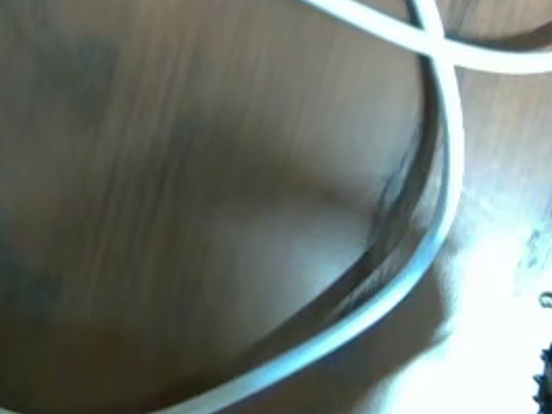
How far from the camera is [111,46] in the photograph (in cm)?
10.0

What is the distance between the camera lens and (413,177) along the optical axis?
11.5 cm

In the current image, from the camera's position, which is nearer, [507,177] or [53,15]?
[53,15]

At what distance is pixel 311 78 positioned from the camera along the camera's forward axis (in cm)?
10.8

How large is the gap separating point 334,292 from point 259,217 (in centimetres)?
1.8

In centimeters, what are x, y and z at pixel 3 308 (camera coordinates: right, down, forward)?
(-4.2, 1.6, 10.2)

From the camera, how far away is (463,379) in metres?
0.123

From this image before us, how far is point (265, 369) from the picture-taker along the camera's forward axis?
11.3 cm

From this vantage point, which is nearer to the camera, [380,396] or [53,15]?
[53,15]

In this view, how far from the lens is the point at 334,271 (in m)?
0.114

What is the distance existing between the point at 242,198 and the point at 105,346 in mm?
32

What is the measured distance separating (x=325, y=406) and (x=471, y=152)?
49mm

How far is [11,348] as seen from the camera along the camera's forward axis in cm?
10.3

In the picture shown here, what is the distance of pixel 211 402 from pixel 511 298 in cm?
5.4

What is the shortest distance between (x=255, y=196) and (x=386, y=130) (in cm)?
2.4

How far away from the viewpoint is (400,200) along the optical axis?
0.115 m

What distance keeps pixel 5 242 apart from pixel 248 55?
0.156 feet

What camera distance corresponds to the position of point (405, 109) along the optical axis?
4.46 inches

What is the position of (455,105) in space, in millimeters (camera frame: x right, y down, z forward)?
(29, -17, 113)

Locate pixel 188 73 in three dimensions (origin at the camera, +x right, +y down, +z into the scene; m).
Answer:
(-0.014, -0.021, 0.103)

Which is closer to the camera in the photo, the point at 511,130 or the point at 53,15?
the point at 53,15
